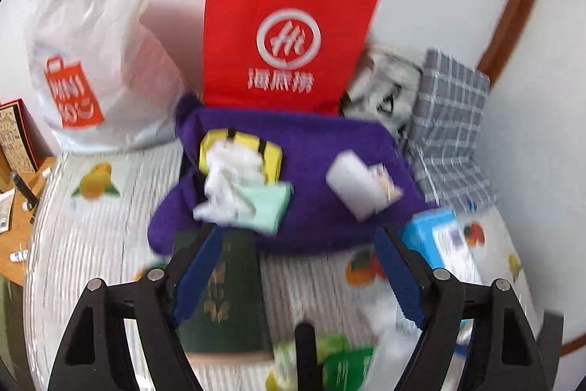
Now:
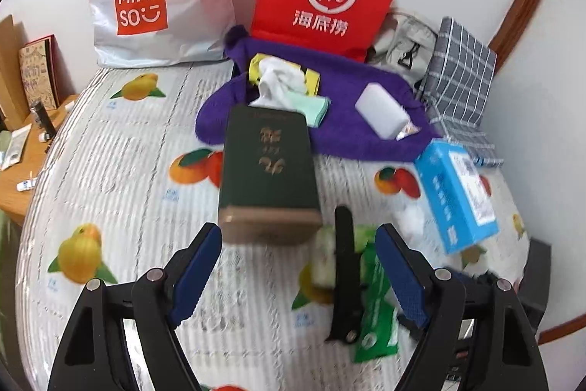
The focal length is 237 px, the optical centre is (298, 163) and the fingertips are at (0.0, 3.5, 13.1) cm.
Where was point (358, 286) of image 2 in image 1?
[321, 389]
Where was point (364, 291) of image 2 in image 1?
out of view
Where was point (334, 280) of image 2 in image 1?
[297, 388]
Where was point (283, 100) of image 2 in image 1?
[234, 203]
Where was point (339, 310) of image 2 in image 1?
out of view
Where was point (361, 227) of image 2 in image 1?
[324, 339]
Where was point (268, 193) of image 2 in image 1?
[215, 340]
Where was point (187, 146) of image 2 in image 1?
[145, 259]
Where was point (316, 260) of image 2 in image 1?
[277, 375]
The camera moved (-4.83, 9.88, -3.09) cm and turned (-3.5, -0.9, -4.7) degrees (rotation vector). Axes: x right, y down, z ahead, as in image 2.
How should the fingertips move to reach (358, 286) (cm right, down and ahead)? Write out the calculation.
In image 1: (321, 389)
Lens distortion: too large to triangulate
Estimated depth ~ 19.2 cm
Right of the camera ~ 5.5 cm
Down from the camera ~ 11.3 cm
Offset = (right, down, depth) - fingertips = (5.5, 11.3, 19.2) - (0.0, 3.5, 13.1) = (5.5, 7.8, 6.1) cm
Between the fingers? no
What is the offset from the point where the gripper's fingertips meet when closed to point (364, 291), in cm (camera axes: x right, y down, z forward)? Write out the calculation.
In image 1: out of view, so can't triangulate
Estimated depth ~ 19.1 cm
Right of the camera ~ 6.1 cm
Down from the camera ~ 11.8 cm
Offset = (right, down, depth) - fingertips = (6.1, 11.8, 19.1) - (0.0, 3.5, 13.1) = (6.1, 8.3, 6.0) cm
Between the fingers? no
